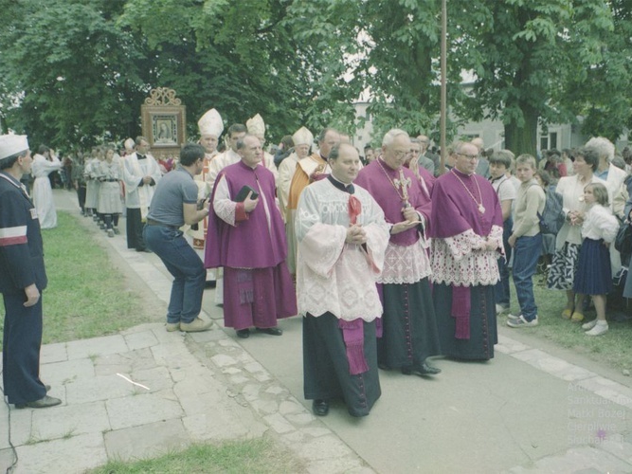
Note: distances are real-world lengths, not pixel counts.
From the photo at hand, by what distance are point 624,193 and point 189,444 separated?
5.14m

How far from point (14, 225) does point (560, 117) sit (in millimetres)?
12116

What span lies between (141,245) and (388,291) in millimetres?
7516

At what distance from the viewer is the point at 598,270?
612cm

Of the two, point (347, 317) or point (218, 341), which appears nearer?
point (347, 317)

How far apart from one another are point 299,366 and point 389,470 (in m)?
1.86

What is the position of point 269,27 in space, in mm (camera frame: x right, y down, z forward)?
(-1449, -6543, 18906)

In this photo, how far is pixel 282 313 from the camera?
633 centimetres

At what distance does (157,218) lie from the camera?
5.99 metres

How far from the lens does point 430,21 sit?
10916 mm

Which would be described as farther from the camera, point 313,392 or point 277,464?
point 313,392

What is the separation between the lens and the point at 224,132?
19.4 metres

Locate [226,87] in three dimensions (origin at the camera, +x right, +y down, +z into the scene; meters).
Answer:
(-2.67, -4.46, 18.13)

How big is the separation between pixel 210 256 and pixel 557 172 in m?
9.74

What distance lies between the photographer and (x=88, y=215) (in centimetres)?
1747

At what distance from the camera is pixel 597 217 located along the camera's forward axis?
6.06 meters

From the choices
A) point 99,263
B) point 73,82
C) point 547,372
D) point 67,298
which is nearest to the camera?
point 547,372

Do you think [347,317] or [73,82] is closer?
[347,317]

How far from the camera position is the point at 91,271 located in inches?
364

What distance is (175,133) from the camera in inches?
483

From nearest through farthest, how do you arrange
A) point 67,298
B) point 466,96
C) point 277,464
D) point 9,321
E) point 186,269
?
point 277,464
point 9,321
point 186,269
point 67,298
point 466,96

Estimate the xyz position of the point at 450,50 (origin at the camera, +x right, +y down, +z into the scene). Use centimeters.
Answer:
(262, -362, 1184)

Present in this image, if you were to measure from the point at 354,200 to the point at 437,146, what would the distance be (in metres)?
11.0
